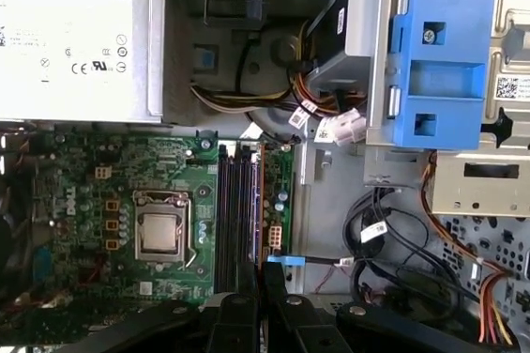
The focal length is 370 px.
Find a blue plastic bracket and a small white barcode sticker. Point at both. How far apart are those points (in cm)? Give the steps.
Blue plastic bracket: at (440, 50), depth ≈ 17.6 cm
Small white barcode sticker: at (508, 86), depth ≈ 18.6 cm
Offset across the image ≈ 4.4 cm
Depth offset = 18.6 - 17.6 = 1.0 cm
Distance = √(offset across the image² + depth offset²) = √(4.4² + 1.0²) = 4.5 cm
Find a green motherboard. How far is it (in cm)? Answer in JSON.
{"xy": [70, 181], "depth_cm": 34.0}
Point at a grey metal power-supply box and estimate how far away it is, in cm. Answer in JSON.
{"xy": [42, 39], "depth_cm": 18.7}
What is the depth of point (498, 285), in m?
0.280
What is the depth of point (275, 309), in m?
0.119
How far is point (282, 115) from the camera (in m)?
0.344
